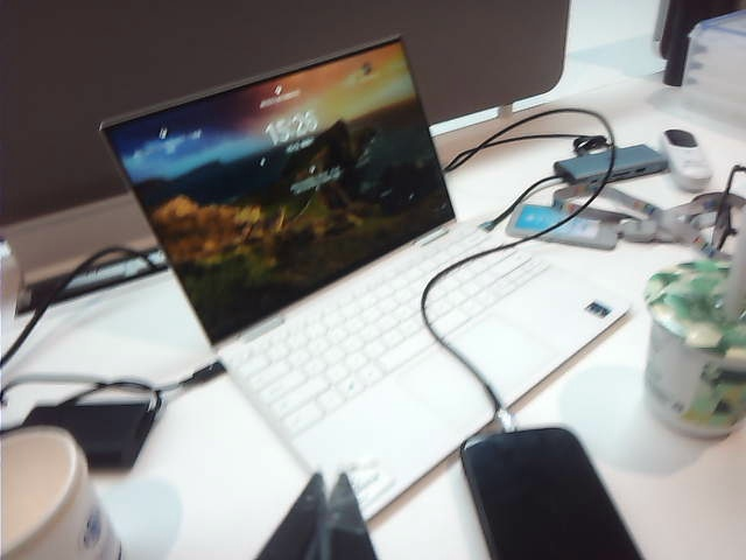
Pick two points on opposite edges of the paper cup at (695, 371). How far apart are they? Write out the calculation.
Physical size ≈ 11.1 cm
Endpoints: (695, 263), (695, 434)
Size in the image = 434 − 263 = 171 px
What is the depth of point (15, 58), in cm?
51.2
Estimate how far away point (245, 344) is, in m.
0.452
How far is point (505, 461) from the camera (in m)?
0.333
